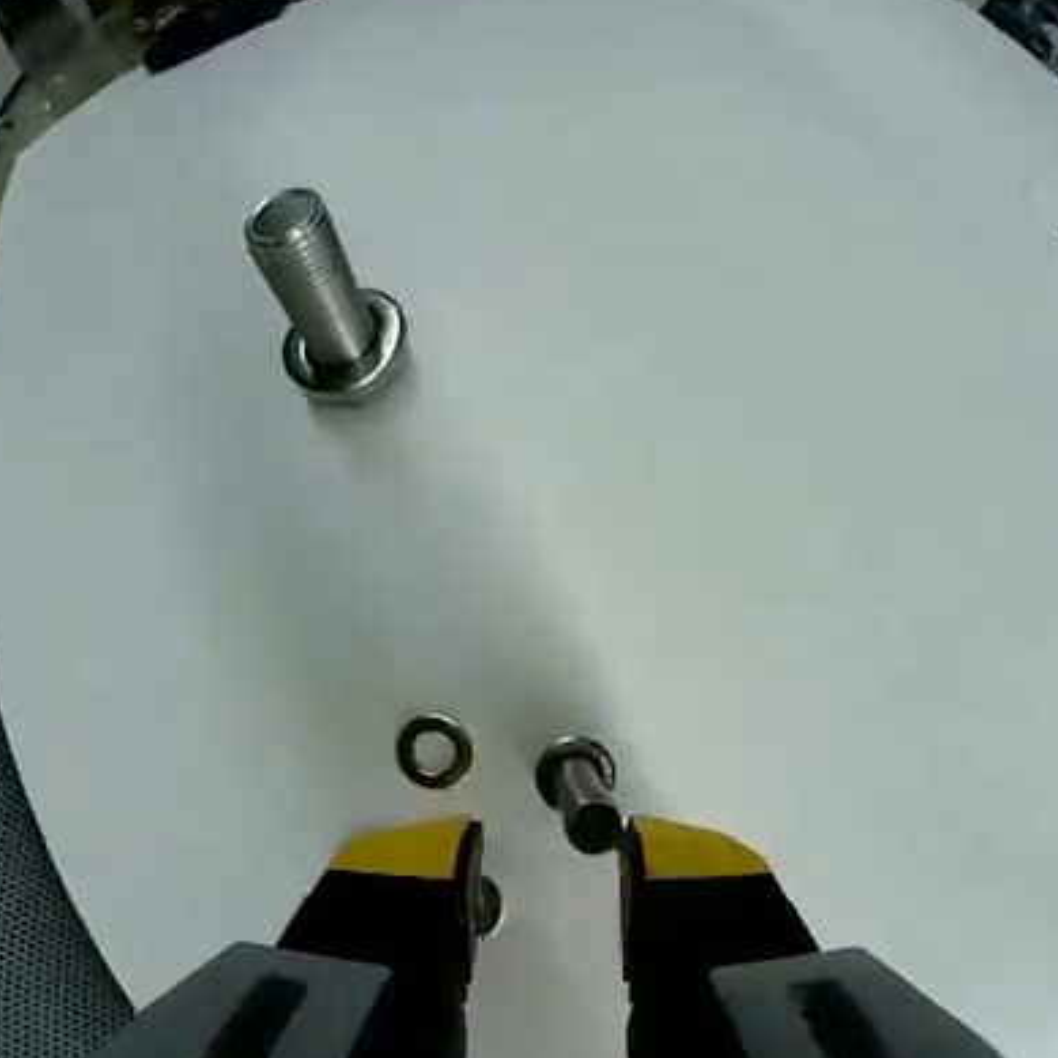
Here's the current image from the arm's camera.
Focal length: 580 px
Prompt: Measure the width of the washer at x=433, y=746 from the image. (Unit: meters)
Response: 0.02 m wide.

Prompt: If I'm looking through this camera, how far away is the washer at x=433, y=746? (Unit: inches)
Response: I'd say 6 in.

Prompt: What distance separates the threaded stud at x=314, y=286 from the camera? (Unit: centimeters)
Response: Close to 12 cm.

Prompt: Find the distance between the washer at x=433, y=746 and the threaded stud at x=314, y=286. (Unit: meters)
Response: Close to 0.12 m.

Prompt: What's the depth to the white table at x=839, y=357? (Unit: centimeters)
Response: Looks like 17 cm.

